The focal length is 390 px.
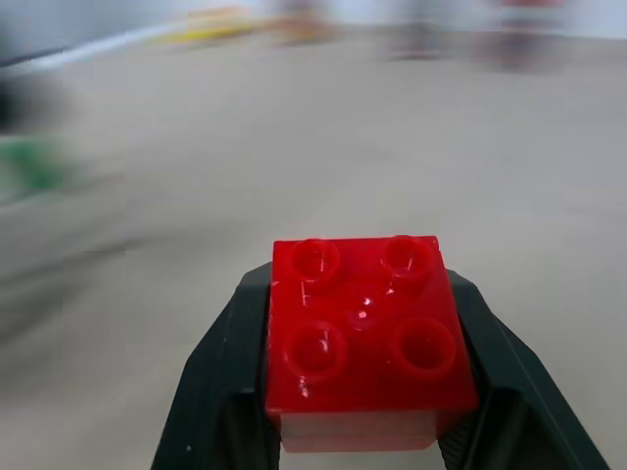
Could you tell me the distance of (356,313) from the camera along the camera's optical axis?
66 millimetres

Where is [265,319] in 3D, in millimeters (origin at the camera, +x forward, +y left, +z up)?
(71, 8, -16)

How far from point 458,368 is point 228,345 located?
38 millimetres

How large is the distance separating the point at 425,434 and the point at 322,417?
2.3 cm

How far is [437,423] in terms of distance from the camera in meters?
0.06

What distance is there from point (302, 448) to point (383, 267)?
0.04m

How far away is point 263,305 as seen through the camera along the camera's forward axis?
7.3 cm

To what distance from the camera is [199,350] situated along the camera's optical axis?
65 millimetres

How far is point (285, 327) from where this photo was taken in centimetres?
6.5

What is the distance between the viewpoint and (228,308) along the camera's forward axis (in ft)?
0.24

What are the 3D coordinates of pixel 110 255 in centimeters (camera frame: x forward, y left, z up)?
(23.9, 12.3, -1.3)

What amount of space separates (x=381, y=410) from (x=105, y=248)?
0.772ft

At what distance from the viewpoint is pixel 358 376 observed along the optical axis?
6.0 cm

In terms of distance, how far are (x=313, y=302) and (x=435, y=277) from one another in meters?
0.02

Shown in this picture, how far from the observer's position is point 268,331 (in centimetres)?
6.6

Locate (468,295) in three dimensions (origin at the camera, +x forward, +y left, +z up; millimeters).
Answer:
(75, -31, -12)

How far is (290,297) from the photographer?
0.223 feet
